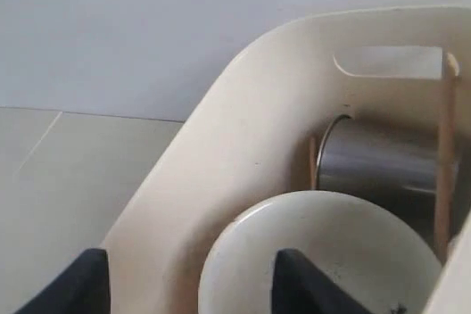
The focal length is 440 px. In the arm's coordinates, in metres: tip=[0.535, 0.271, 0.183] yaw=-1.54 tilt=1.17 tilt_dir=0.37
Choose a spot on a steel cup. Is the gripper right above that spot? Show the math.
Steel cup: at (378, 163)
Spot straight below the gripper: below the picture
Offset right in the picture ≈ 0.032 m
Offset up in the picture ≈ 0.130 m
Picture right, in the arm's axes = (cos(yaw), sin(yaw)) = (cos(-1.54), sin(-1.54)) = (0.031, -1.000)
Picture up, in the arm's axes = (-sin(yaw), cos(yaw)) = (1.000, 0.031)
Move = offset right × picture right + offset up × picture up = 0.032 × (0.031, -1.000) + 0.130 × (1.000, 0.031) = (0.131, -0.028) m
Target = tip + move = (0.535, 0.271) + (0.131, -0.028) = (0.666, 0.243) m
Length of the move = √(0.131² + (-0.028)²) = 0.134 m
Lined up (within 0.02 m)? 0.134 ≥ 0.02, so no
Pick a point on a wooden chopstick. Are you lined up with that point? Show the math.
Wooden chopstick: at (442, 140)
Spot straight below the gripper: below the picture
Offset right in the picture ≈ 0.070 m
Offset up in the picture ≈ 0.132 m
Picture right, in the arm's axes = (cos(yaw), sin(yaw)) = (cos(-1.54), sin(-1.54)) = (0.031, -1.000)
Picture up, in the arm's axes = (-sin(yaw), cos(yaw)) = (1.000, 0.031)
Move = offset right × picture right + offset up × picture up = 0.070 × (0.031, -1.000) + 0.132 × (1.000, 0.031) = (0.134, -0.066) m
Target = tip + move = (0.535, 0.271) + (0.134, -0.066) = (0.669, 0.205) m
Length of the move = √(0.134² + (-0.066)²) = 0.149 m
Lined up (within 0.02 m)? 0.149 ≥ 0.02, so no
